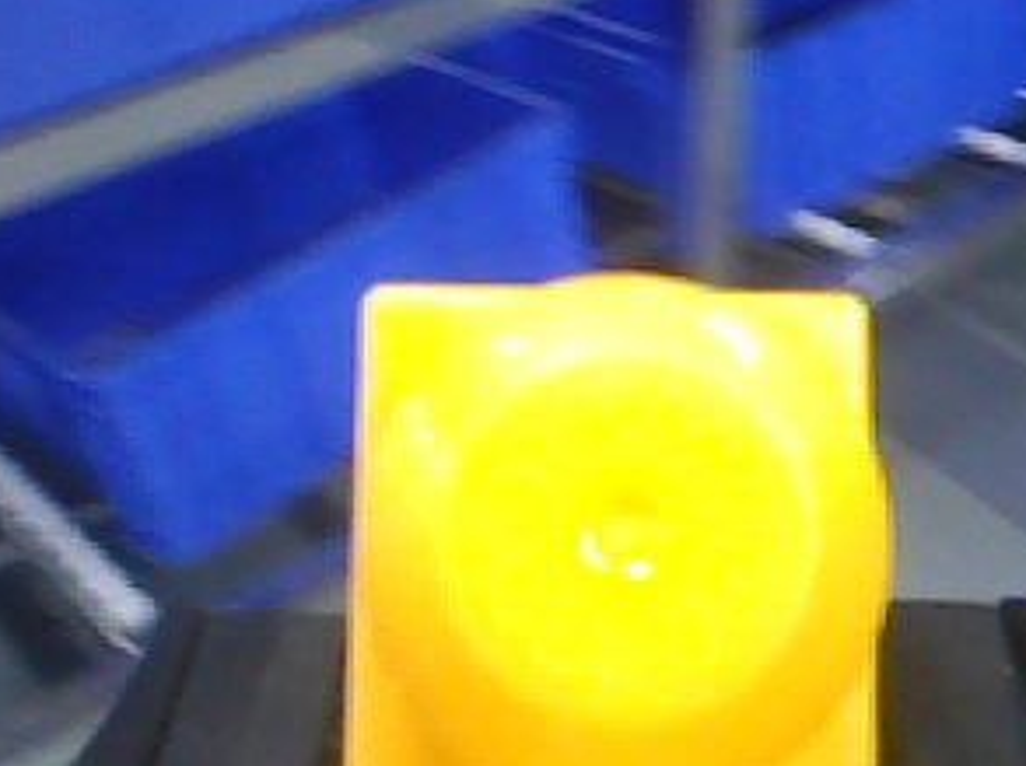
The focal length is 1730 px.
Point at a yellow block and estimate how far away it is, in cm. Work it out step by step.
Position in the image: (621, 522)
Endpoints: (351, 672), (872, 694)
Span in the image = √((872 − 351)² + (694 − 672)²) = 521 px
Actual span ≈ 2.9 cm
Depth = focal length × actual span / span in the image = 1730 × 2.9 / 521 = 9.6 cm
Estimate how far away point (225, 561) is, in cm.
116.8
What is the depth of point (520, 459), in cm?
9.0
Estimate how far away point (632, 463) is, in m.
0.090
